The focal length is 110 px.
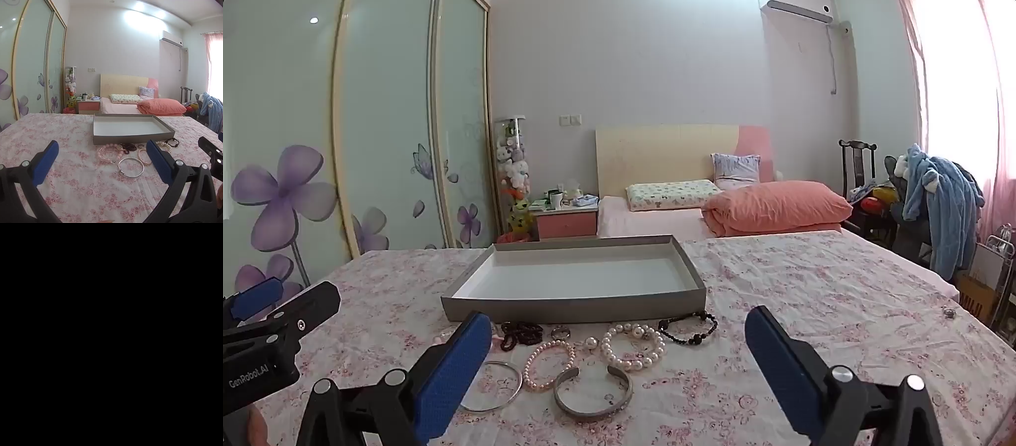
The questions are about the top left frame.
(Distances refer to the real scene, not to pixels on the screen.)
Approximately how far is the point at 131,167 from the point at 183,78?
355.5 centimetres

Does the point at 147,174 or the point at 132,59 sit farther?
the point at 132,59

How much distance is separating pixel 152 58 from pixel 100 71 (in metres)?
1.417

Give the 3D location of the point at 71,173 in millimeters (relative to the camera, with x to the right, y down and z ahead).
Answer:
(-92, 148, 207)

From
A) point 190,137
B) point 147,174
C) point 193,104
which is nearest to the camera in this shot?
point 147,174

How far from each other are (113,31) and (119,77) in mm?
1227

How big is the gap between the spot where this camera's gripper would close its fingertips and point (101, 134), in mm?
273

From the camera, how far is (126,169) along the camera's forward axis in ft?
0.782

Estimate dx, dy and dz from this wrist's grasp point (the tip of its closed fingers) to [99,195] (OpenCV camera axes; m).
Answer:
(-0.009, 0.133, 0.031)

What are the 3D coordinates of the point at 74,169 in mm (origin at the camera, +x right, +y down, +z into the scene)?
(-90, 143, 223)

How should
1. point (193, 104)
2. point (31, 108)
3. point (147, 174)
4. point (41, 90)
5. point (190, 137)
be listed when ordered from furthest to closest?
1. point (193, 104)
2. point (41, 90)
3. point (31, 108)
4. point (190, 137)
5. point (147, 174)

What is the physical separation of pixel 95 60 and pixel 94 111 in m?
1.180

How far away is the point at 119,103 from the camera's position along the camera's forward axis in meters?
2.047

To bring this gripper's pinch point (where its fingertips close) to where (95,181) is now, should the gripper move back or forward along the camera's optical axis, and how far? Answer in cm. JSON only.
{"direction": "forward", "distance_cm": 6.5}

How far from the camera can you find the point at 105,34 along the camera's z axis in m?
2.048

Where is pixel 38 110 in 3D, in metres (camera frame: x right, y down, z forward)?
(-1.020, -0.012, 1.229)

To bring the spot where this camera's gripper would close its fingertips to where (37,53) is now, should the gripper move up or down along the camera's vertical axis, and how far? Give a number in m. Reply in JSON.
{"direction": "up", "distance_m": 0.836}

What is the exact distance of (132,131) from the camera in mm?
435

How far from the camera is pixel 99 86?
7.921ft

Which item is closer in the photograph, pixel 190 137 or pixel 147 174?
pixel 147 174

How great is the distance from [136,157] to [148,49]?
9.248 ft

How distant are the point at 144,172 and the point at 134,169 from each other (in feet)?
0.099

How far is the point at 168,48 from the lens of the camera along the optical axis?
7.682ft

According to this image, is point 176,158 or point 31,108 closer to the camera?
point 176,158

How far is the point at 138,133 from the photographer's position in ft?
1.397

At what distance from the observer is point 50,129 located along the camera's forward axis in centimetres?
39.2

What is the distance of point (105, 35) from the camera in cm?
205.4
